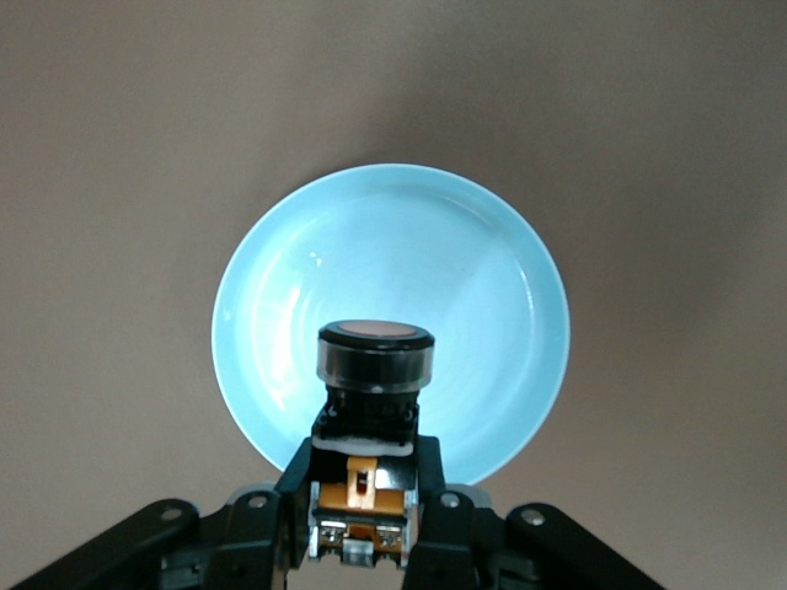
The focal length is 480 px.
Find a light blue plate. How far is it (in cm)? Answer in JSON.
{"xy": [400, 242], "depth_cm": 24.5}
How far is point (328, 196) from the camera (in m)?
0.23
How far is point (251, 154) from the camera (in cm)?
23.6
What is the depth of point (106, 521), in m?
0.28
